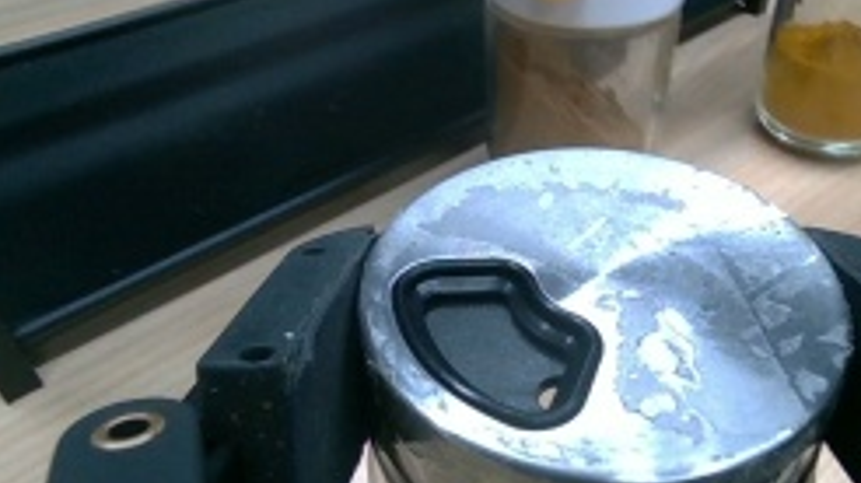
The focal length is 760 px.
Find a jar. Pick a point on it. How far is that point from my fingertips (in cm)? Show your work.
Where the fingertips would meet: at (575, 293), depth ~ 11.4 cm
Jar: at (607, 320), depth ~ 8.3 cm
Forward = object depth - fingertip depth = 8.3 - 11.4 = -3.1 cm
Right of the fingertips ~ 0.1 cm
Down from the fingertips ~ 0.1 cm
Total distance = sqrt(forward**2 + right**2 + down**2) = sqrt((-3.1)**2 + 0.1**2 + 0.1**2) = 3.1 cm
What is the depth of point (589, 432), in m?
0.072
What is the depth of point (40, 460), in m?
0.204
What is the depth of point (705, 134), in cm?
32.8
